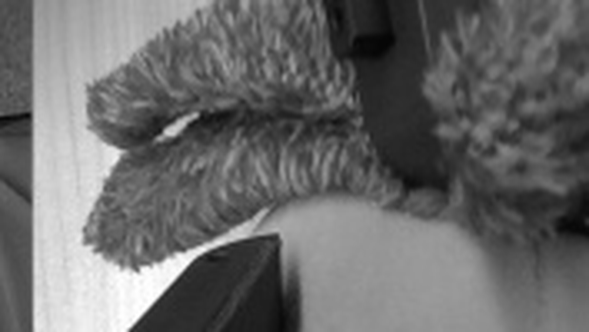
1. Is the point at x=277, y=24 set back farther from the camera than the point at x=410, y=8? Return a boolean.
true
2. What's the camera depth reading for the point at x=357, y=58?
about 9.7cm
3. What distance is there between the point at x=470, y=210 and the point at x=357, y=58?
about 2.5cm
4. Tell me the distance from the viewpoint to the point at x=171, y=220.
about 12.5cm
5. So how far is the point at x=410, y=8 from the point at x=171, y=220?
about 6.0cm
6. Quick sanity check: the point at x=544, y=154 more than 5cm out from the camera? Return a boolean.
true
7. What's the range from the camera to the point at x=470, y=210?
about 9.1cm
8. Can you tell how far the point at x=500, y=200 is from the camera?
about 8.4cm
